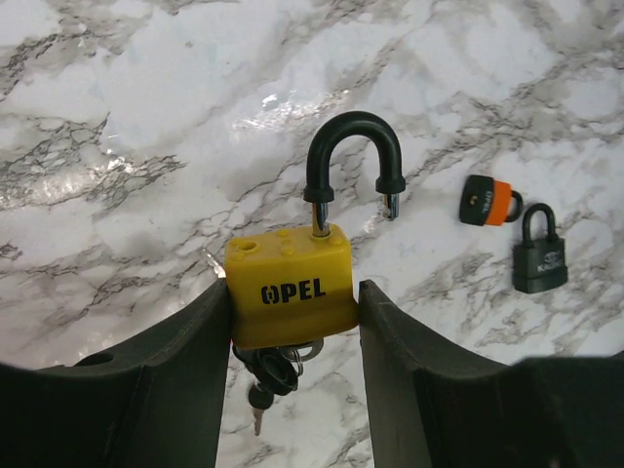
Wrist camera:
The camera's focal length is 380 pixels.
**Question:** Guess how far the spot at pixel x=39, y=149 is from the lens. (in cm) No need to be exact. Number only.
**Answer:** 25

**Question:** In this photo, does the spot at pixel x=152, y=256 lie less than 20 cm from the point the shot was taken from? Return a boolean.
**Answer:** false

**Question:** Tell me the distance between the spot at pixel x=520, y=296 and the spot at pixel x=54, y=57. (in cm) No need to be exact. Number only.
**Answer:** 46

